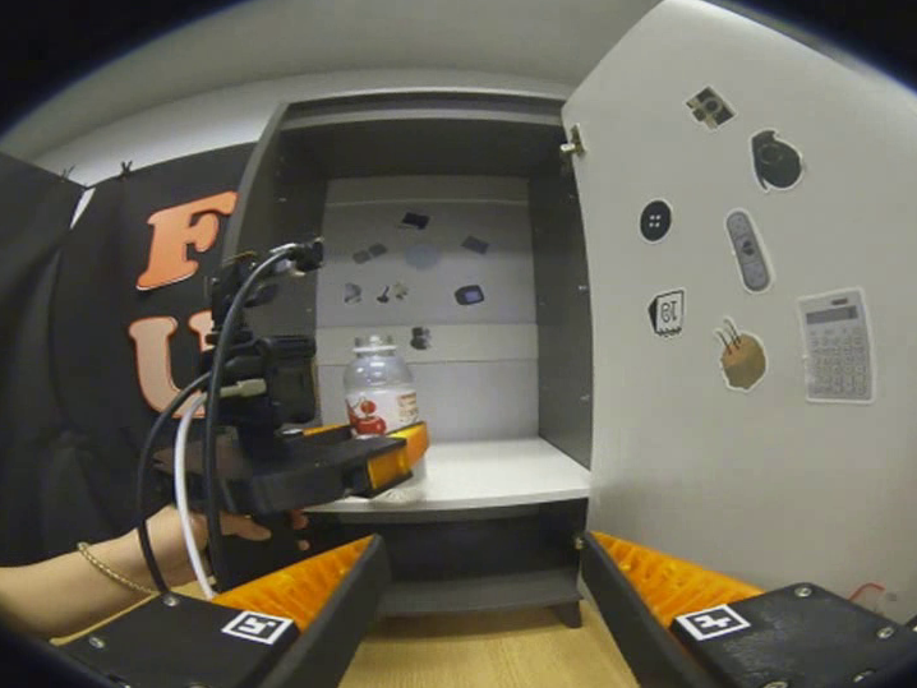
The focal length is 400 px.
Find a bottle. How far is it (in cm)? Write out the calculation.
Pixel: (383, 410)
Opposite edges: (345, 391), (410, 378)
Span in pixels = √((410 - 345)² + (391 - 378)²) = 66 px
Real span ≈ 6.2 cm
Distance = focal length · real span / span in pixels = 400 · 6.2 / 66 = 37.6 cm
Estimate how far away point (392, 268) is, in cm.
68.9
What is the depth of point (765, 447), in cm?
17.3
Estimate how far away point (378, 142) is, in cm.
49.8
